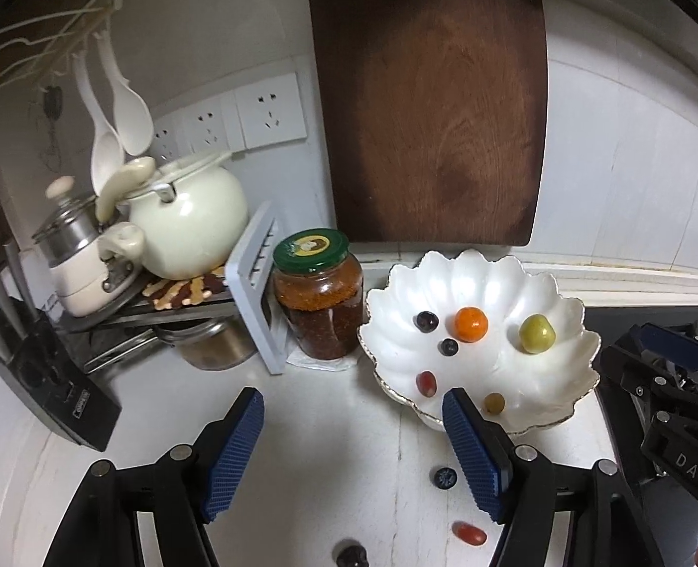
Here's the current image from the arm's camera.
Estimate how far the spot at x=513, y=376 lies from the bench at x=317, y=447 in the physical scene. 0.239 m.
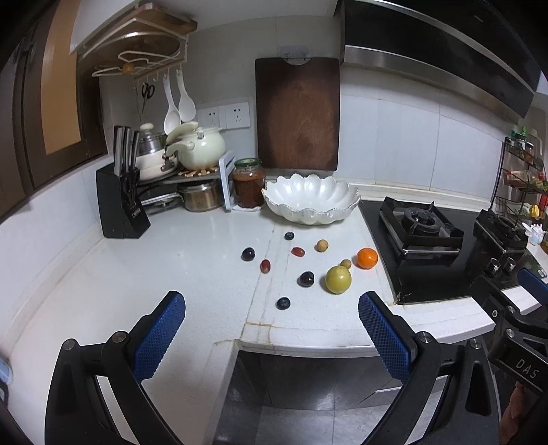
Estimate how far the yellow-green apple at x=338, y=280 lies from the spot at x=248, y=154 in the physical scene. 0.555 m.
